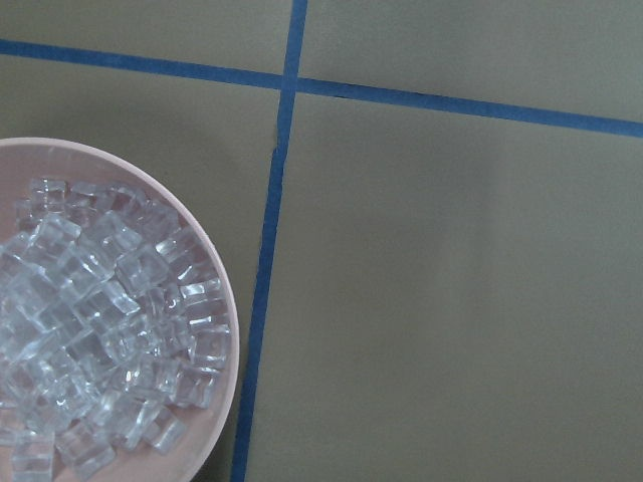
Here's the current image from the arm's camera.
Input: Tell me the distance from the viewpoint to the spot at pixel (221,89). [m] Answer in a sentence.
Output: Measured from the camera, the spot at pixel (221,89) is 0.318 metres away.
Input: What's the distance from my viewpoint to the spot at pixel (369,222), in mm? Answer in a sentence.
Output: The range from the camera to the spot at pixel (369,222) is 320 millimetres.
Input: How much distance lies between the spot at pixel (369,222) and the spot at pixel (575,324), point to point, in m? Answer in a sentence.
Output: The Euclidean distance from the spot at pixel (369,222) to the spot at pixel (575,324) measures 0.160 metres.
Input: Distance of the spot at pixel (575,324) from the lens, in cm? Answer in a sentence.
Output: The spot at pixel (575,324) is at a depth of 32.2 centimetres.
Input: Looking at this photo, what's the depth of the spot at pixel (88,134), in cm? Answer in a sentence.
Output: Seen from the camera, the spot at pixel (88,134) lies at a depth of 31.7 centimetres.
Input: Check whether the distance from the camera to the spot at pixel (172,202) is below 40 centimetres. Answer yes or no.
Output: yes
